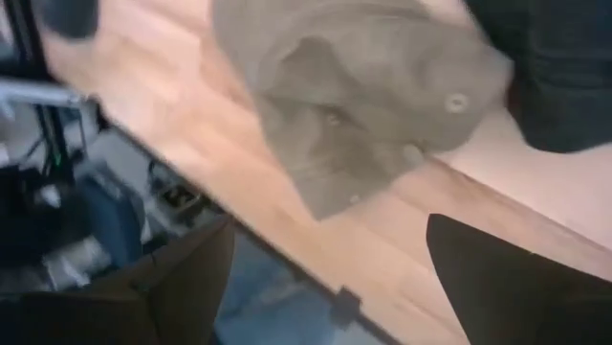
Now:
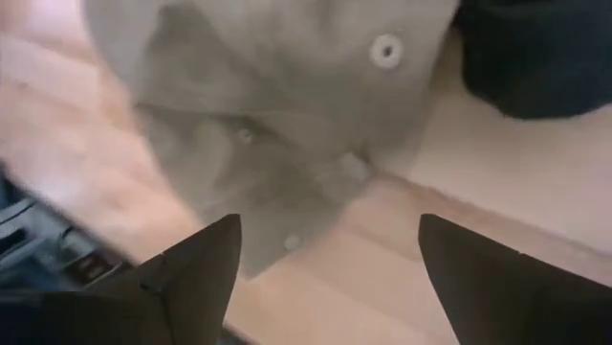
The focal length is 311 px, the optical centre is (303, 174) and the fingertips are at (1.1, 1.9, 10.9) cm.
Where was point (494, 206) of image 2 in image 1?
[509, 193]
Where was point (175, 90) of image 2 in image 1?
[293, 87]
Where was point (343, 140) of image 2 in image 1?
[409, 136]
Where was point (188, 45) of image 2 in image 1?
[313, 64]
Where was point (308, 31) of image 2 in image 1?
[408, 81]
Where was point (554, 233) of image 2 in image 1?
[550, 218]
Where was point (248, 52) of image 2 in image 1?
[364, 83]
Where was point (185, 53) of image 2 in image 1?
[309, 67]
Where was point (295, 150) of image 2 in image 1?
[368, 134]
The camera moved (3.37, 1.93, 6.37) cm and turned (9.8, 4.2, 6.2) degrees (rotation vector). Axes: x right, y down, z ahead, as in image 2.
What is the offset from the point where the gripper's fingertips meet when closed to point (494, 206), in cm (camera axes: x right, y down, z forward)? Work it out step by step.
Same point in image 1: (509, 193)
Lens distortion: small
Without the rotation = (509, 193) rotated by (-9.8, -4.2, -6.2) degrees = (485, 224)
Parallax in y = 224 - 206 = 18 px
Pixels from centre = 224 - 174 = 50 px
Depth = (focal length * move down - pixels from centre * move ahead) / parallax = (311 * 1.93 - 50 * 6.37) / 18 = (600.23 - 318.5) / 18 = 281.73 / 18 = 15.7 cm
Right of the camera ≈ 9.8 cm
Down from the camera ≈ 1.6 cm
Offset = (right, down, depth) - fingertips = (9.8, 1.6, 15.7) - (1.1, 1.9, 10.9) = (8.7, -0.3, 4.8) cm
Between the fingers? no
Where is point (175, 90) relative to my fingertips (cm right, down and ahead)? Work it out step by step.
Same point in image 1: (293, 87)
Lens distortion: small
Without the rotation = (293, 87) rotated by (-9.8, -4.2, -6.2) degrees = (264, 145)
Parallax in x = 264 - 175 = 89 px
Pixels from centre = 264 - 303 = -39 px
Depth = (focal length * move right - pixels from centre * move ahead) / parallax = (311 * 3.37 - (-39) * 6.37) / 89 = (1048.07 - (-248.43)) / 89 = 1296.5 / 89 = 14.6 cm
Right of the camera = (x - centre x) * depth / focal length = (175 - 303) * 14.6 / 311 = -6.0 cm
Down from the camera = (y - centre y) * depth / focal length = (90 - 174) * 14.6 / 311 = -3.9 cm
Offset = (right, down, depth) - fingertips = (-6.0, -3.9, 14.6) - (1.1, 1.9, 10.9) = (-7.1, -5.8, 3.7) cm
Between the fingers? no
